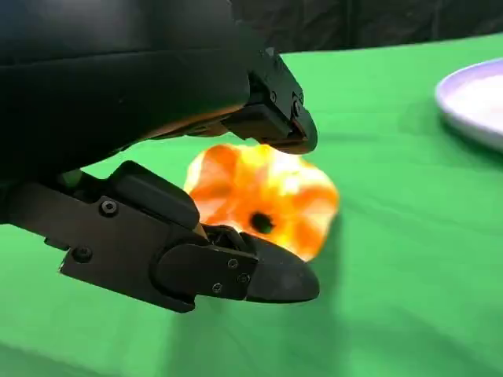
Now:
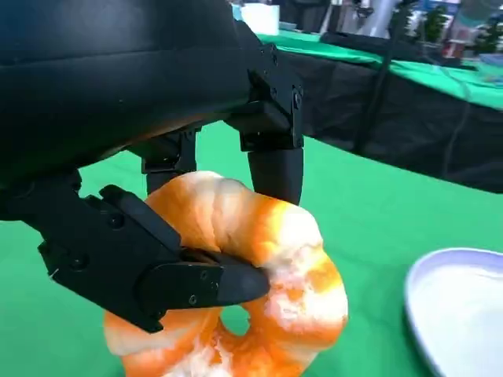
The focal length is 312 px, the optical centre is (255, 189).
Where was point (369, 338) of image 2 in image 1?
[417, 143]
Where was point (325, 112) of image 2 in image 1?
[306, 39]
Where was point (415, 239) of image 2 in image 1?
[429, 82]
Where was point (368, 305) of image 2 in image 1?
[407, 127]
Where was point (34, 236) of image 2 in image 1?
hidden
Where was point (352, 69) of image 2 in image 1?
out of view
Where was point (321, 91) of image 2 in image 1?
[295, 19]
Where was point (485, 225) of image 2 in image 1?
[489, 56]
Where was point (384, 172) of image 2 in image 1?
[382, 52]
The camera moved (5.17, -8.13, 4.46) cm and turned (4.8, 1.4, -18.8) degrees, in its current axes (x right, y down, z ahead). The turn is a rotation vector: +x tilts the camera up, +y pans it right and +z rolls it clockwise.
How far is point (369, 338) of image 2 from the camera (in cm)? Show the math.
Same point in image 1: (417, 143)
Lens distortion: small
With the camera's turn undone = (417, 143) rotated by (-4.8, -1.4, 18.8) degrees = (409, 222)
Disparity in y = 222 − 338 = -116 px
Pixels from centre = 222 − 189 = 33 px
Depth = (focal length × move down − pixels from centre × move ahead) ÷ disparity = (312 × (-8.13) − 33 × 4.46) ÷ (-116) = (-2536.56 − 147.18) ÷ (-116) = -2683.74 ÷ (-116) = 23.1 cm
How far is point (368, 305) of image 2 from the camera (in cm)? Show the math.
Same point in image 1: (407, 127)
Lens distortion: small
With the camera's turn undone = (407, 127) rotated by (-4.8, -1.4, 18.8) degrees = (404, 204)
Disparity in y = 204 − 305 = -101 px
Pixels from centre = 204 − 189 = 15 px
Depth = (focal length × move down − pixels from centre × move ahead) ÷ disparity = (312 × (-8.13) − 15 × 4.46) ÷ (-101) = (-2536.56 − 66.9) ÷ (-101) = -2603.46 ÷ (-101) = 25.8 cm
